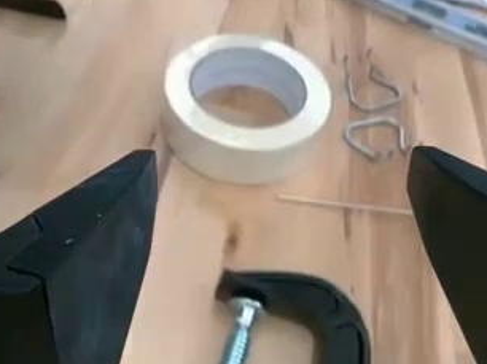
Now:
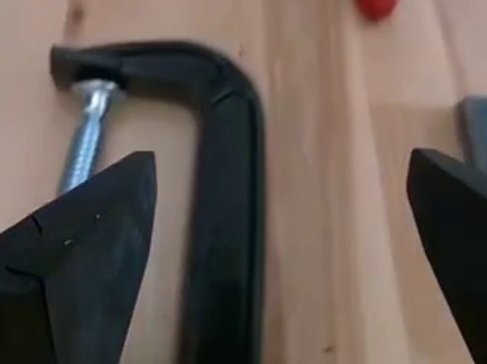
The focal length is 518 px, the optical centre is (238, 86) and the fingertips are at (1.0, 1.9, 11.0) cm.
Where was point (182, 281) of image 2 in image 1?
out of view
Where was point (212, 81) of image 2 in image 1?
[331, 312]
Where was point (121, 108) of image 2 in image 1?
[262, 324]
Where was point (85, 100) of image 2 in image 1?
[238, 313]
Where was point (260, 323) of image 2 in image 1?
out of view
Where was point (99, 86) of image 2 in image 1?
[249, 303]
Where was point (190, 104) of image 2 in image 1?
[312, 328]
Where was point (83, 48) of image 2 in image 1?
[240, 272]
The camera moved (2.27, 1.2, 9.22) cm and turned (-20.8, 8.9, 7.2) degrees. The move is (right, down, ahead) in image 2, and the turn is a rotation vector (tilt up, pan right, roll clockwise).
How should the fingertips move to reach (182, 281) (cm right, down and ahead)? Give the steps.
In image 1: out of view, so can't triangulate
Depth ≈ 17.8 cm
Right of the camera = (x − centre x) × depth / focal length = (182 − 238) × 17.8 / 518 = -1.9 cm
Down from the camera = (y − centre y) × depth / focal length = (281 − 86) × 17.8 / 518 = 6.7 cm
From the fingertips = (right, down, depth) − fingertips = (-1.9, 6.7, 17.8) − (1.0, 1.9, 11.0) = (-2.9, 4.8, 6.8) cm
Between the fingers? no
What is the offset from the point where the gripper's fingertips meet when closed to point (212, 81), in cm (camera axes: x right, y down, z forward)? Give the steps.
In image 1: (331, 312)
Lens distortion: small
Corrected for the turn = (331, 312) rotated by (20.8, -8.9, -7.2) degrees = (259, 102)
Parallax in x = 259 − 212 = 47 px
Pixels from centre = 259 − 238 = 21 px
Depth = (focal length × move right − pixels from centre × move ahead) / parallax = (518 × 2.27 − 21 × 9.22) / 47 = (1175.86 − 193.62) / 47 = 982.24 / 47 = 20.9 cm
Right of the camera = (x − centre x) × depth / focal length = (212 − 238) × 20.9 / 518 = -1.0 cm
Down from the camera = (y − centre y) × depth / focal length = (81 − 86) × 20.9 / 518 = -0.2 cm
From the fingertips = (right, down, depth) − fingertips = (-1.0, -0.2, 20.9) − (1.0, 1.9, 11.0) = (-2.0, -2.1, 9.9) cm
Between the fingers? no
